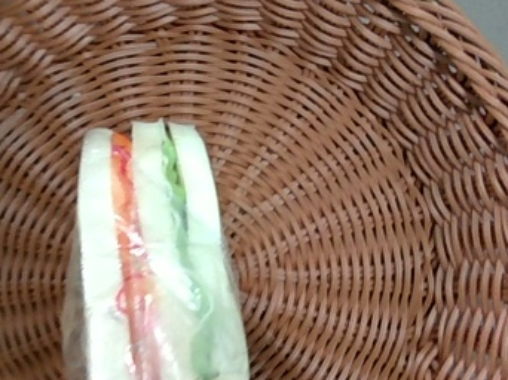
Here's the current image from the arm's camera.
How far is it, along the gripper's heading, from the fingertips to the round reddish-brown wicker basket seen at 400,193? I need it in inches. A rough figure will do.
4 in
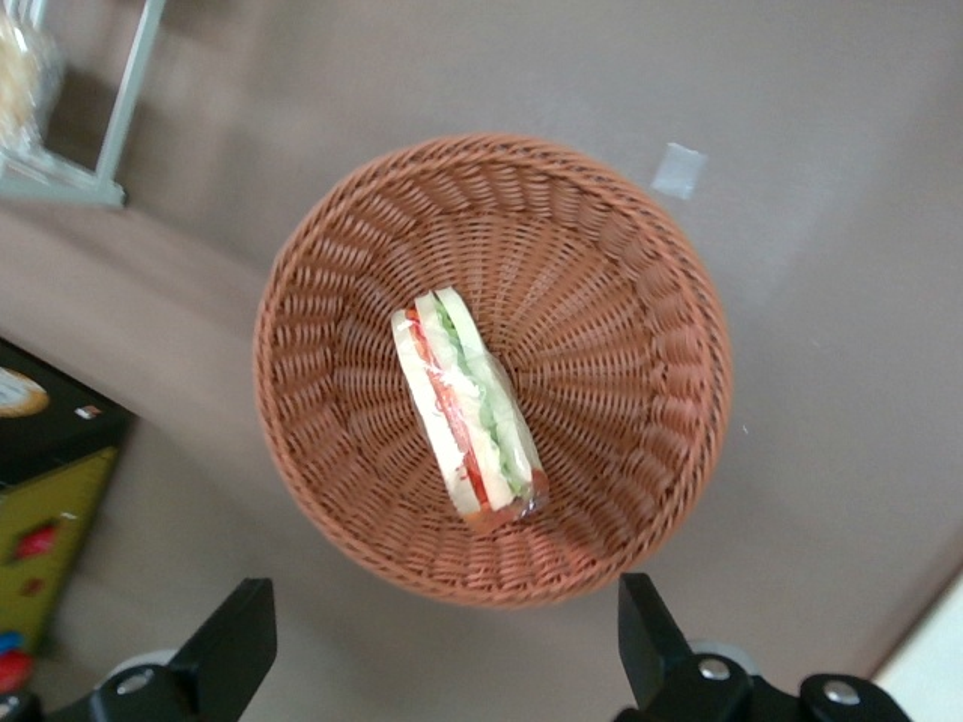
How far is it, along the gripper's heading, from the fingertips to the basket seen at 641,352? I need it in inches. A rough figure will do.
9 in
